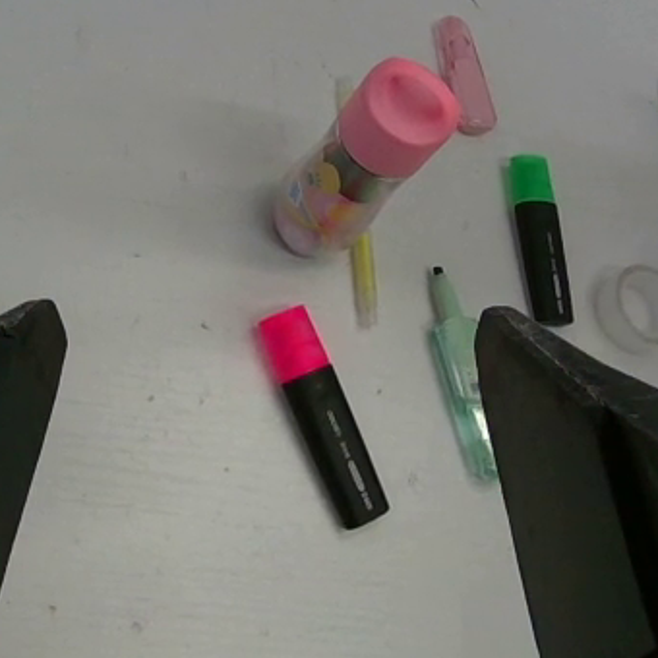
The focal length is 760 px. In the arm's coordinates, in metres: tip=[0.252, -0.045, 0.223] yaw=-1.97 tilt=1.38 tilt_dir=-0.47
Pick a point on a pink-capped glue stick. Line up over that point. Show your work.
Pink-capped glue stick: pixel (399, 113)
Spot straight below the gripper: (106, 485)
Error right in the image ≈ 0.078 m
Error up in the image ≈ 0.125 m
Image right, in the arm's axes = (cos(yaw), sin(yaw)) = (cos(-1.97), sin(-1.97)) = (-0.389, -0.921)
Image up, in the arm's axes = (-sin(yaw), cos(yaw)) = (0.921, -0.389)
Move = error right * image right + error up * image up = 0.078 * (-0.389, -0.921) + 0.125 * (0.921, -0.389) = (0.085, -0.120) m
Goal = tip + move = (0.252, -0.045) + (0.085, -0.120) = (0.337, -0.165) m
Length of the move = sqrt(0.085^2 + (-0.120)^2) = 0.147 m
Lined up already (within 0.02 m)? 0.147 >= 0.02, so no
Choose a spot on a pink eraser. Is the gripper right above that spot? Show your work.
Pink eraser: pixel (455, 45)
Spot straight below the gripper: (106, 485)
Error right in the image ≈ 0.184 m
Error up in the image ≈ 0.279 m
Image right, in the arm's axes = (cos(yaw), sin(yaw)) = (cos(-1.97), sin(-1.97)) = (-0.389, -0.921)
Image up, in the arm's axes = (-sin(yaw), cos(yaw)) = (0.921, -0.389)
Move = error right * image right + error up * image up = 0.184 * (-0.389, -0.921) + 0.279 * (0.921, -0.389) = (0.185, -0.278) m
Goal = tip + move = (0.252, -0.045) + (0.185, -0.278) = (0.437, -0.323) m
Length of the move = sqrt(0.185^2 + (-0.278)^2) = 0.334 m
Lined up (within 0.02 m)? 0.334 >= 0.02, so no
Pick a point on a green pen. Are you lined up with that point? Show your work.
Green pen: pixel (451, 335)
Spot straight below the gripper: (106, 485)
Error right in the image ≈ 0.167 m
Error up in the image ≈ 0.083 m
Image right, in the arm's axes = (cos(yaw), sin(yaw)) = (cos(-1.97), sin(-1.97)) = (-0.389, -0.921)
Image up, in the arm's axes = (-sin(yaw), cos(yaw)) = (0.921, -0.389)
Move = error right * image right + error up * image up = 0.167 * (-0.389, -0.921) + 0.083 * (0.921, -0.389) = (0.011, -0.186) m
Goal = tip + move = (0.252, -0.045) + (0.011, -0.186) = (0.263, -0.231) m
Length of the move = sqrt(0.011^2 + (-0.186)^2) = 0.186 m
Lined up (within 0.02 m)? 0.186 >= 0.02, so no
